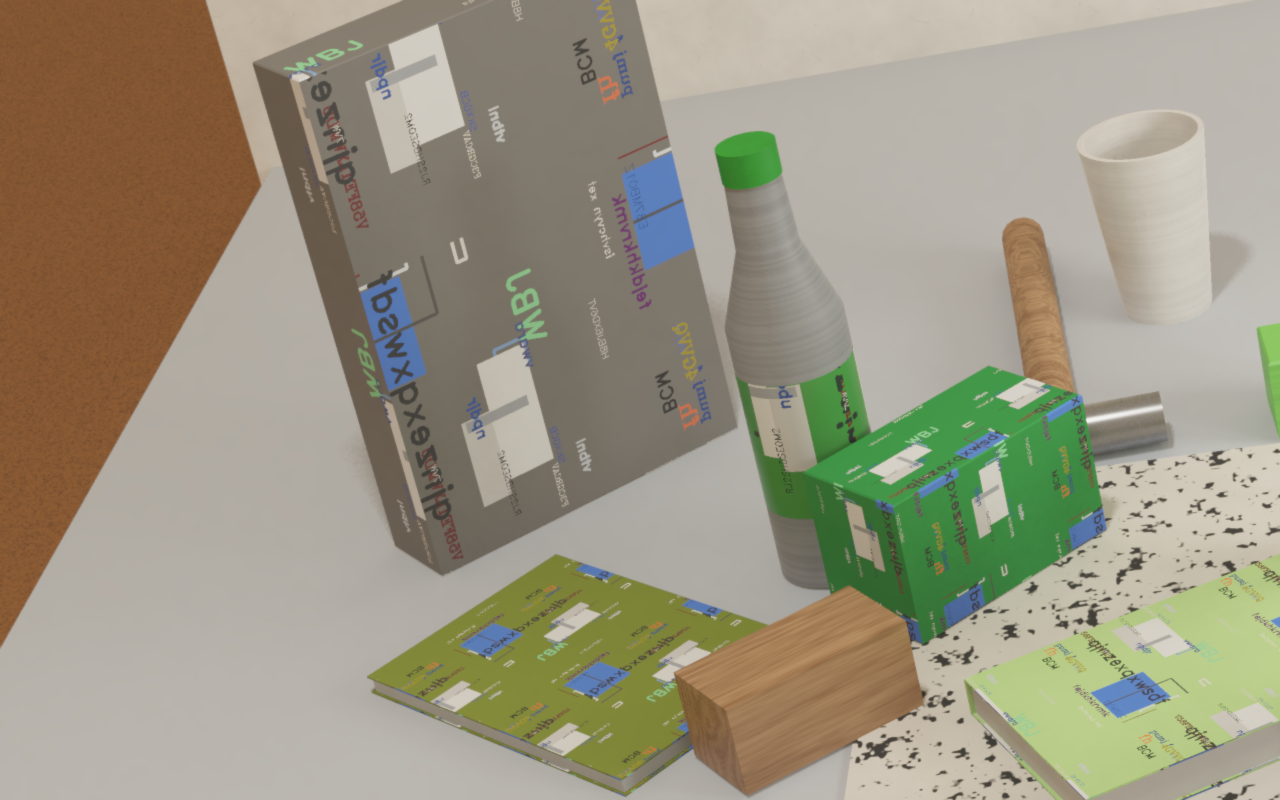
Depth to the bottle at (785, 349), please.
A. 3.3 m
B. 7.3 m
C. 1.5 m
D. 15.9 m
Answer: C.
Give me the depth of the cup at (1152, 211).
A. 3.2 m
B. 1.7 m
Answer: B.
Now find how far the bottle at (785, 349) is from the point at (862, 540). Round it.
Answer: 0.1 m
